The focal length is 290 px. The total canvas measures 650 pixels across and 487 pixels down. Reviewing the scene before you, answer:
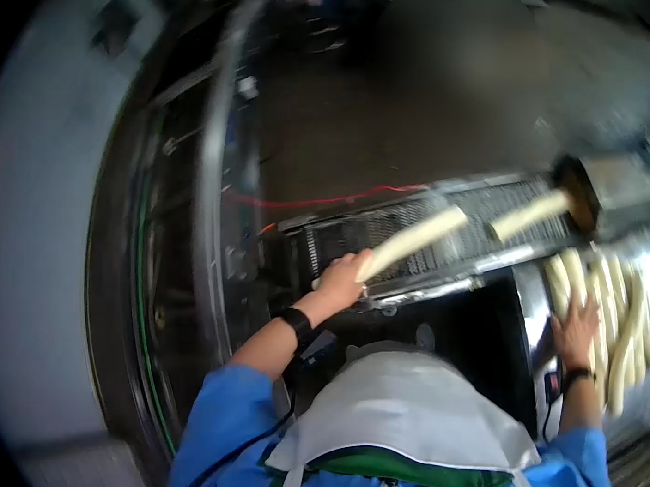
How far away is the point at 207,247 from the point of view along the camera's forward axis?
742 millimetres

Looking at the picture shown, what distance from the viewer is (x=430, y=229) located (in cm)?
59.5

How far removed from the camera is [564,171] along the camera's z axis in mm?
523

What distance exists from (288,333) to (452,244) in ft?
1.327

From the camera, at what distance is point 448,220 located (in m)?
0.590

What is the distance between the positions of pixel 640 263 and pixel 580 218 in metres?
0.257

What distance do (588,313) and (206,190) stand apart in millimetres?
1055

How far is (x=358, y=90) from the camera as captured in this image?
6.589ft

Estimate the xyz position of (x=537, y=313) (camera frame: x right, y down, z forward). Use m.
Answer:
(0.466, 0.160, 0.492)

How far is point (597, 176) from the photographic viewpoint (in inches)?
16.28

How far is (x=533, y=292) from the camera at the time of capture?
1.667 ft

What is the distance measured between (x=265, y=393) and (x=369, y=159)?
1585mm

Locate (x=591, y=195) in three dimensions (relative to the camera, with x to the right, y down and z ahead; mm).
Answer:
(623, -128, 448)

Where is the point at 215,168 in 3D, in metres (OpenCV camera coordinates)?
(-0.347, -0.226, 0.814)

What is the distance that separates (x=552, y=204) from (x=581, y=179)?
4.31 inches

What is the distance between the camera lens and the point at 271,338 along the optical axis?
40.2 cm

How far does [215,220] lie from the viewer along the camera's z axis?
764 mm
